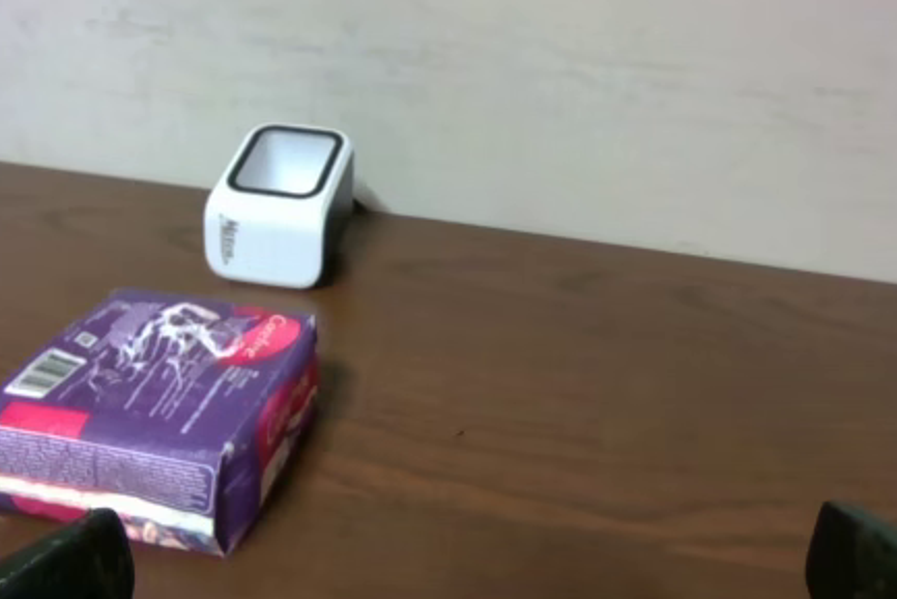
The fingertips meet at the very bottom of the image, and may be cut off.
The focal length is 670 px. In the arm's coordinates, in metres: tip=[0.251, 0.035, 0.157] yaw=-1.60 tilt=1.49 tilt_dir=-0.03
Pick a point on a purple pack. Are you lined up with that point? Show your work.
Purple pack: at (135, 421)
Spot straight below the gripper: below the picture
Gap right in the picture ≈ -0.126 m
Gap up in the picture ≈ 0.148 m
Picture right, in the arm's axes = (cos(yaw), sin(yaw)) = (cos(-1.60), sin(-1.60)) = (-0.029, -1.000)
Picture up, in the arm's axes = (-sin(yaw), cos(yaw)) = (1.000, -0.029)
Move = gap right × picture right + gap up × picture up = -0.126 × (-0.029, -1.000) + 0.148 × (1.000, -0.029) = (0.152, 0.122) m
Target = tip + move = (0.251, 0.035) + (0.152, 0.122) = (0.403, 0.157) m
Length of the move = √(0.152² + 0.122²) = 0.195 m
Lined up (within 0.02 m)? 0.195 ≥ 0.02, so no
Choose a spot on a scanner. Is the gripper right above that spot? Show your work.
Scanner: at (280, 202)
Spot straight below the gripper: below the picture
Gap right in the picture ≈ -0.121 m
Gap up in the picture ≈ 0.375 m
Picture right, in the arm's axes = (cos(yaw), sin(yaw)) = (cos(-1.60), sin(-1.60)) = (-0.029, -1.000)
Picture up, in the arm's axes = (-sin(yaw), cos(yaw)) = (1.000, -0.029)
Move = gap right × picture right + gap up × picture up = -0.121 × (-0.029, -1.000) + 0.375 × (1.000, -0.029) = (0.379, 0.110) m
Target = tip + move = (0.251, 0.035) + (0.379, 0.110) = (0.630, 0.145) m
Length of the move = √(0.379² + 0.110²) = 0.395 m
Lined up (within 0.02 m)? 0.395 ≥ 0.02, so no
